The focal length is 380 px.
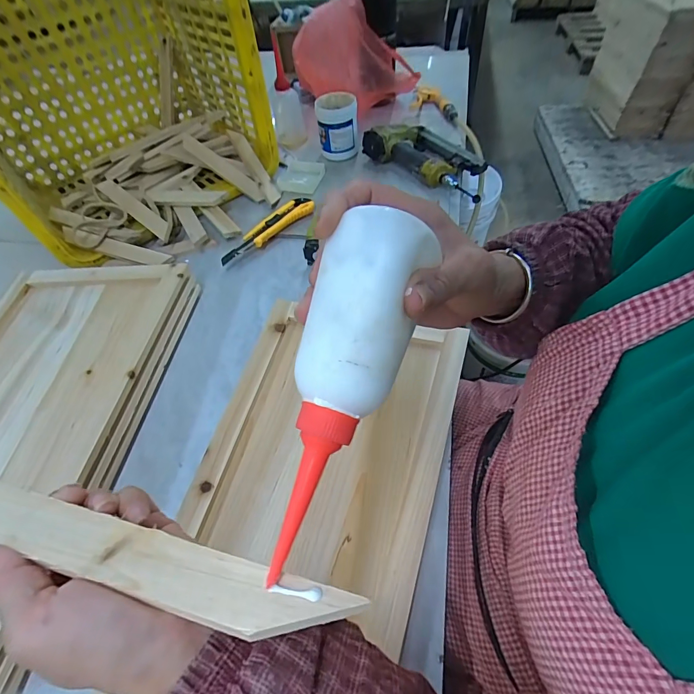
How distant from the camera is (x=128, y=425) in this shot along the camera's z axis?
412 millimetres

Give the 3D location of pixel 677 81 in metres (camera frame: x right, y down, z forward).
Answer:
(1.422, -1.141, 1.626)

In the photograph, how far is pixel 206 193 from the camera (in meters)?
0.65

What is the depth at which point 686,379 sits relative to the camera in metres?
0.18

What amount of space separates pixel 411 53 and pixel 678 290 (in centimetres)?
112.1

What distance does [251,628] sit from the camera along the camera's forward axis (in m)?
0.16

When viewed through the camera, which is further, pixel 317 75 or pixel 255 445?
pixel 317 75

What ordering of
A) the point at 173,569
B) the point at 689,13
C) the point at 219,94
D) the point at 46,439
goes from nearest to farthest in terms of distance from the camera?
the point at 173,569
the point at 46,439
the point at 219,94
the point at 689,13

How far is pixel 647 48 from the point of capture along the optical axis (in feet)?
5.45

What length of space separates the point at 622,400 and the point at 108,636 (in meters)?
0.27

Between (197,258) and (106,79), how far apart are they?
0.45m

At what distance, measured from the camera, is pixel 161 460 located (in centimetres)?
41.4

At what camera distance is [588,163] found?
65.02 inches

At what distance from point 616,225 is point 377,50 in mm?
650

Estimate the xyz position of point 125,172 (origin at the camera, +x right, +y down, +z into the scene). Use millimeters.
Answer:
(-414, -325, 706)

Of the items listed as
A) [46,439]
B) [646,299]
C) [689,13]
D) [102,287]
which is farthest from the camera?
[689,13]

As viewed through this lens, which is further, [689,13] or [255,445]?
[689,13]

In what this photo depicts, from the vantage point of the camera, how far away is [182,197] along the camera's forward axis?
65.5cm

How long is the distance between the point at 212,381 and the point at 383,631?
31.7cm

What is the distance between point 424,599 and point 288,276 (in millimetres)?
443

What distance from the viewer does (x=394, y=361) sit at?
17.9 centimetres

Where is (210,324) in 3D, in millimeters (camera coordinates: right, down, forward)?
(-191, -31, 529)

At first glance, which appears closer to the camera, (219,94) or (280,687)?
(280,687)
